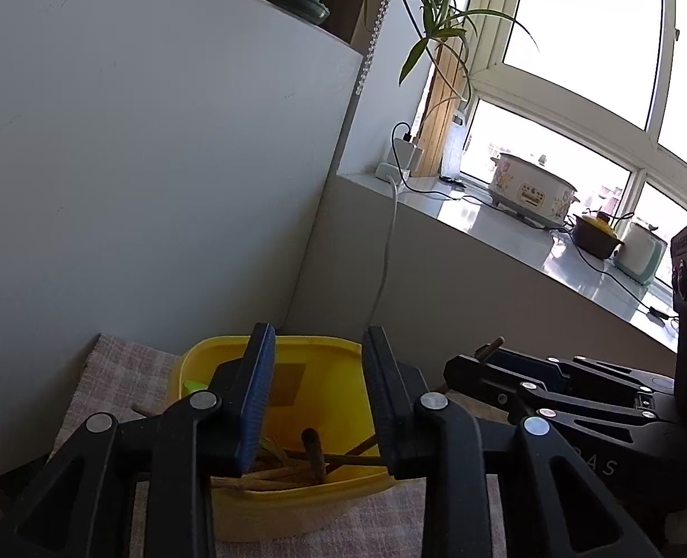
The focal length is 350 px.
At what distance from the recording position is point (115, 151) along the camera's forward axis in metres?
0.226

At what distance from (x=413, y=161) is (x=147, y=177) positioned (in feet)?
1.755

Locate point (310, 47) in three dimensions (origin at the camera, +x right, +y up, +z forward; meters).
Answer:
(-0.035, 0.279, 0.353)

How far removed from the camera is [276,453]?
0.766ft

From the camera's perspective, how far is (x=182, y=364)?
0.179m

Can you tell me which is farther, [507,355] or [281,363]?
[281,363]

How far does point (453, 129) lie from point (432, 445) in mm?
1127

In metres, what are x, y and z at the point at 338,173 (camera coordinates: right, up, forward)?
(-0.006, 0.171, 0.549)

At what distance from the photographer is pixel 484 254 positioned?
468 mm

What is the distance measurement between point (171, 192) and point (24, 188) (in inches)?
5.93

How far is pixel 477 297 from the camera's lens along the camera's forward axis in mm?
488

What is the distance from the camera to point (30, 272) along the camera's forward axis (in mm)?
200

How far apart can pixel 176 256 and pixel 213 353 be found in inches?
7.46

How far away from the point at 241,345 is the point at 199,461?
6.47 inches

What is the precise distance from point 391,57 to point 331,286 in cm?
41.3

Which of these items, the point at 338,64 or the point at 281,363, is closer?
the point at 281,363

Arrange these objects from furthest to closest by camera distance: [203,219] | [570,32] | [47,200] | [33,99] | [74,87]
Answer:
[570,32] > [203,219] > [47,200] > [74,87] > [33,99]

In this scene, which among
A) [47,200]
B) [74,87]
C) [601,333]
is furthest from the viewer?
[601,333]

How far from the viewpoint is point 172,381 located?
0.170 m

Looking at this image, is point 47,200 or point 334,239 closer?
point 47,200

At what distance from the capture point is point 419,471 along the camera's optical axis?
70 millimetres

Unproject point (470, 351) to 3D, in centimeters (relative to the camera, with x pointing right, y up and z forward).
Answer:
(19.8, -11.5, 51.3)

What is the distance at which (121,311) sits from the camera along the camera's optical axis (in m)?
0.313
